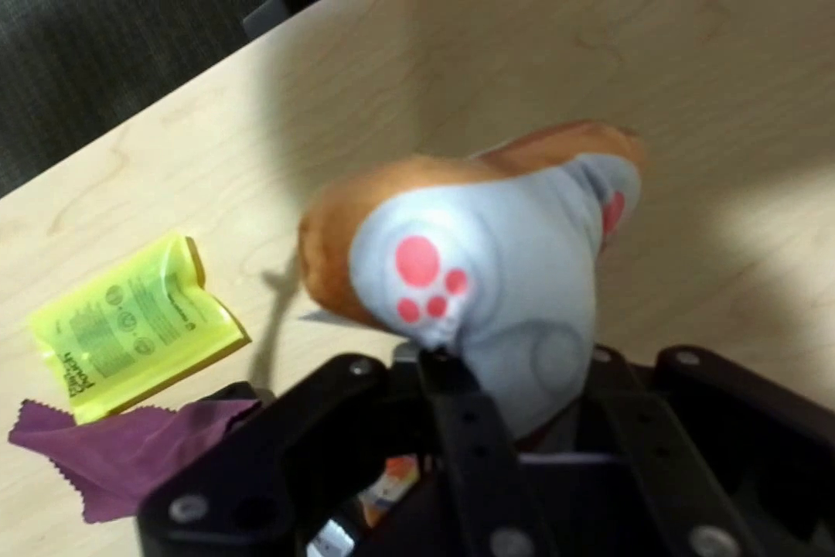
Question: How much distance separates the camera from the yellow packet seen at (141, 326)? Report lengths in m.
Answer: 0.264 m

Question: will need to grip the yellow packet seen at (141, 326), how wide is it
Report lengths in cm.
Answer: 6.3 cm

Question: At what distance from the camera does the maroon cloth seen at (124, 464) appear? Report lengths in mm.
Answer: 235 mm

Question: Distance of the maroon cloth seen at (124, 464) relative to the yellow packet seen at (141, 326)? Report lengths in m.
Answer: 0.062 m

